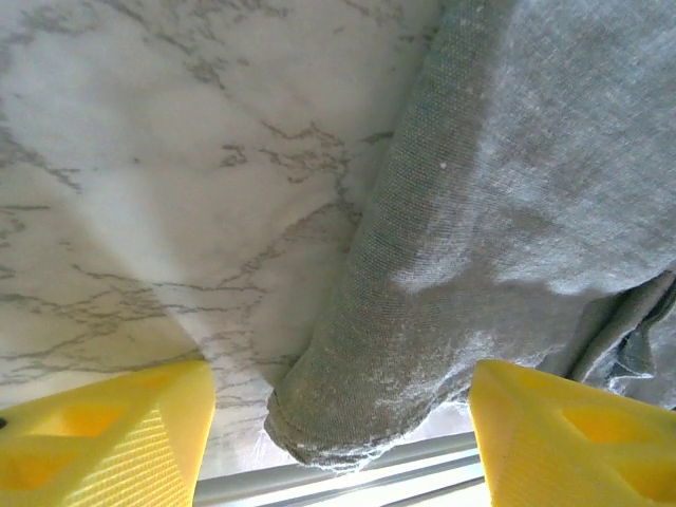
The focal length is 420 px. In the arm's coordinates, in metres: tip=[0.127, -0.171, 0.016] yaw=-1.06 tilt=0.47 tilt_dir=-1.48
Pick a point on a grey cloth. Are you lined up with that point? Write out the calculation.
Grey cloth: pixel (522, 208)
Spot straight below the gripper: (340, 380)
Gap right in the image: about 0.040 m
Gap up in the image: about 0.037 m
Image right, in the arm's axes = (cos(yaw), sin(yaw)) = (cos(-1.06), sin(-1.06)) = (0.489, -0.872)
Image up, in the arm's axes = (-sin(yaw), cos(yaw)) = (0.872, 0.489)
Move = gap right * image right + gap up * image up = 0.040 * (0.489, -0.872) + 0.037 * (0.872, 0.489) = (0.052, -0.017) m
New position = tip + move = (0.127, -0.171) + (0.052, -0.017) = (0.179, -0.188) m
Distance to move = sqrt(0.052^2 + (-0.017)^2) = 0.055 m
Lined up (within 0.02 m)? 0.055 >= 0.02, so no
